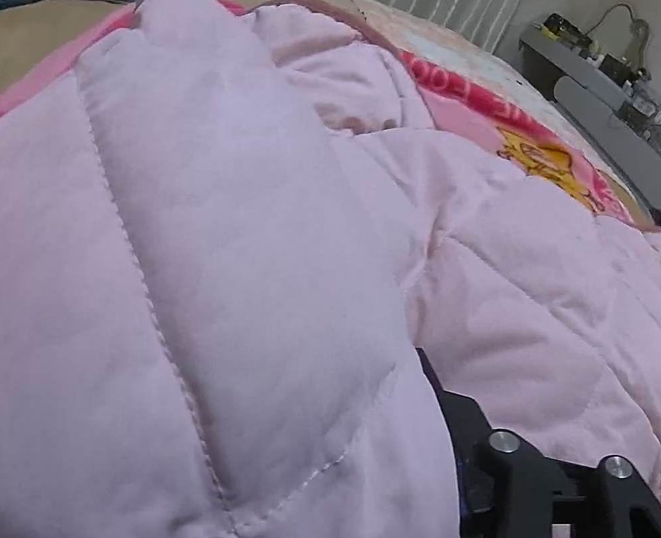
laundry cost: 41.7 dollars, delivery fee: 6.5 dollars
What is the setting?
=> It looks like an indoor room, with soft fabrics spread out in front of the camera.
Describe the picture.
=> A pale pink quilted fabric item fills most of the view, with a brighter pink printed fabric behind it, a black gripper at the lower right and a grey surface with small items in the far corner.
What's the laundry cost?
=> The laundry cost is 41.7 dollars.
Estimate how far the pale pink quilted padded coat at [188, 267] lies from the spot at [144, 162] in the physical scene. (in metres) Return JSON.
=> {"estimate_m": 0.024}
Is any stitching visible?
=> Yes, there are stitched lines.
